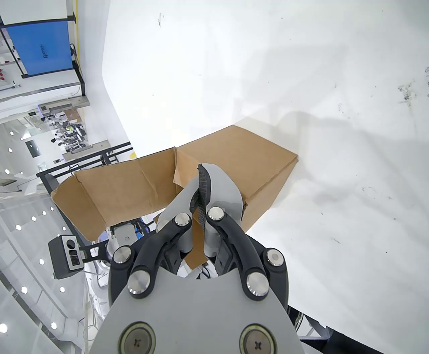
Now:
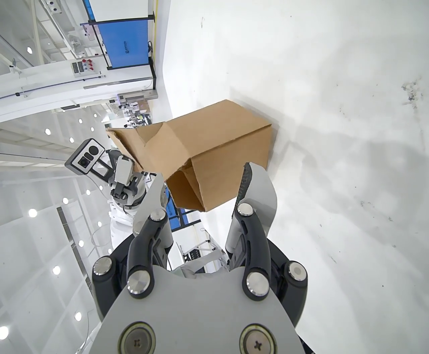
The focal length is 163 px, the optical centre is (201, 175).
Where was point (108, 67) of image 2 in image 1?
[22, 75]
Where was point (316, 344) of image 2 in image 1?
[325, 317]
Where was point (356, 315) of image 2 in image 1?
[363, 283]
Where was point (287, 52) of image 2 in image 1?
[278, 54]
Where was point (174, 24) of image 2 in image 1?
[118, 21]
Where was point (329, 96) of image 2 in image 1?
[327, 96]
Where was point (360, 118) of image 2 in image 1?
[359, 115]
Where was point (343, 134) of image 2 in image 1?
[342, 131]
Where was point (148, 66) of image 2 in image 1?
[72, 71]
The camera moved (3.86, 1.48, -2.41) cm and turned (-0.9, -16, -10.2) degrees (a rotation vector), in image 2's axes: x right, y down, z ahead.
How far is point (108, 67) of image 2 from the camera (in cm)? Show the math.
Same point in image 1: (22, 75)
Lens distortion: too large to triangulate
Depth ≈ 326.7 cm
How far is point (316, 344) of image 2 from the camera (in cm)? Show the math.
Same point in image 1: (325, 317)
Lens distortion: too large to triangulate
Depth ≈ 17.5 cm
